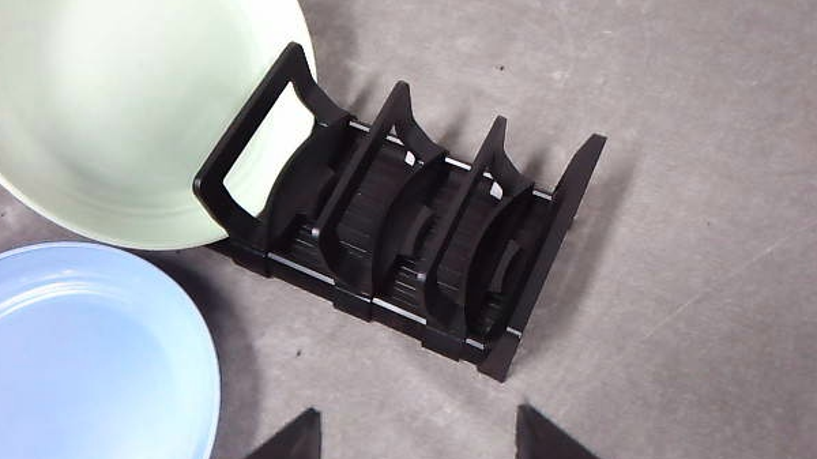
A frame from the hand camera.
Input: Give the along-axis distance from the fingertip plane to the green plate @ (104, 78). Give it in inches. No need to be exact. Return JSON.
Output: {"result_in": 10}
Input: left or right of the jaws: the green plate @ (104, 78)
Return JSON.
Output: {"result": "left"}
